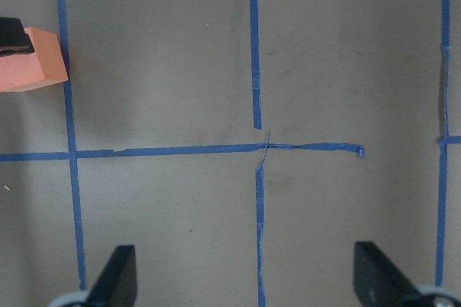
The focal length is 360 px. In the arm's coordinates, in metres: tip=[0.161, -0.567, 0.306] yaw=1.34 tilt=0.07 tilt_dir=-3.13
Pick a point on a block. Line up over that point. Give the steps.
Block: pixel (19, 72)
Going straight down, the gripper lands at: (231, 159)
Offset right in the picture ~ -0.236 m
Offset up in the picture ~ 0.111 m
Picture right, in the arm's axes = (cos(yaw), sin(yaw)) = (cos(1.34), sin(1.34)) = (0.229, 0.973)
Picture up, in the arm's axes = (-sin(yaw), cos(yaw)) = (-0.973, 0.229)
Move = offset right * picture right + offset up * picture up = -0.236 * (0.229, 0.973) + 0.111 * (-0.973, 0.229) = (-0.162, -0.204) m
Goal = tip + move = (0.161, -0.567) + (-0.162, -0.204) = (-0.001, -0.771) m
Distance to move = sqrt((-0.162)**2 + (-0.204)**2) = 0.260 m
Lined up before moving (within 0.02 m)? 0.260 >= 0.02, so no
